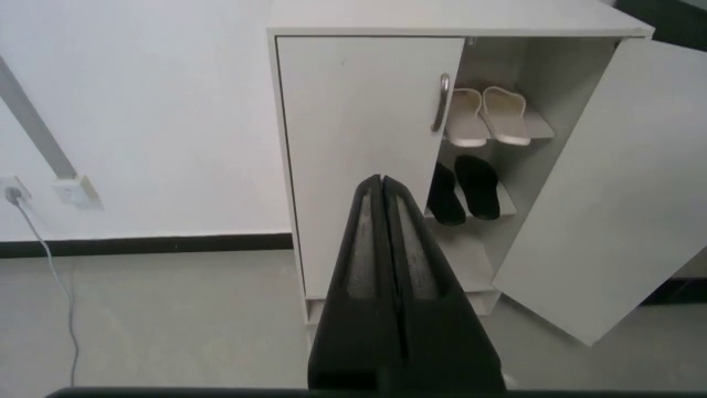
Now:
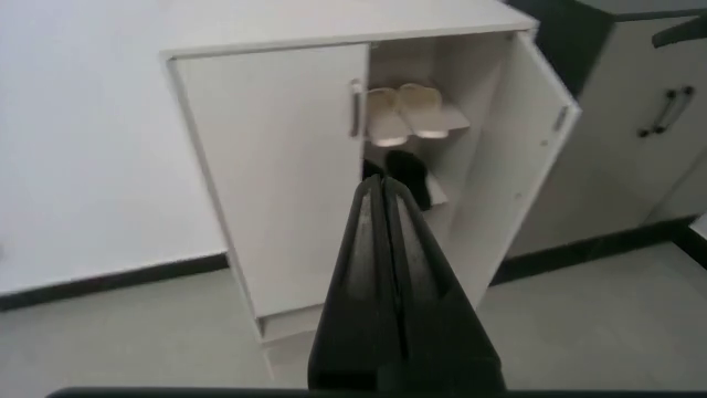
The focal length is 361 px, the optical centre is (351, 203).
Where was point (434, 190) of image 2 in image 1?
[503, 201]
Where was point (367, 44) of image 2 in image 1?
[463, 39]
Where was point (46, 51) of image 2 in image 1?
[161, 26]
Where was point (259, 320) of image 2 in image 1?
[308, 302]
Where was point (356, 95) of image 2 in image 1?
[443, 90]
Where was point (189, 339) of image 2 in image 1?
[240, 310]
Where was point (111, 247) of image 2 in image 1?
[184, 212]
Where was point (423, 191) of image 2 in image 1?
[494, 201]
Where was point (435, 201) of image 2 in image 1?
[502, 212]
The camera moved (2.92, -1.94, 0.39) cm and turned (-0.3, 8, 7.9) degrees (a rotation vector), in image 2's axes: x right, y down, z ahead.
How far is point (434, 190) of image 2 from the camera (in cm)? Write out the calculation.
In image 1: (503, 201)
Lens distortion: small
Without the rotation = (503, 201) rotated by (0.3, -8, -7.9) degrees = (445, 183)
Shift in x = 445 - 434 = 11 px
Pixels from centre = 445 - 351 = 94 px
Depth = (focal length * move right - pixels from centre * move ahead) / shift = (361 * 2.92 - 94 * 0.39) / 11 = (1054.12 - 36.66) / 11 = 1017.46 / 11 = 92.5 cm
